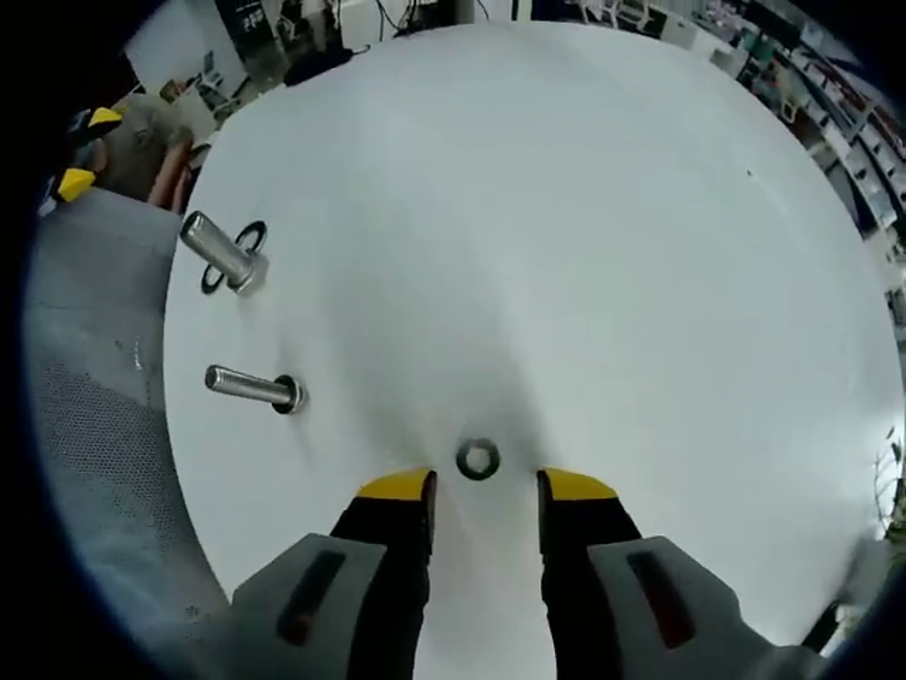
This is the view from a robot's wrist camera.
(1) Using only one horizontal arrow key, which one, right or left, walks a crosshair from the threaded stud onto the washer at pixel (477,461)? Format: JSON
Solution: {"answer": "right"}
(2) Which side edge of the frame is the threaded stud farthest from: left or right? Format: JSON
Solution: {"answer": "right"}
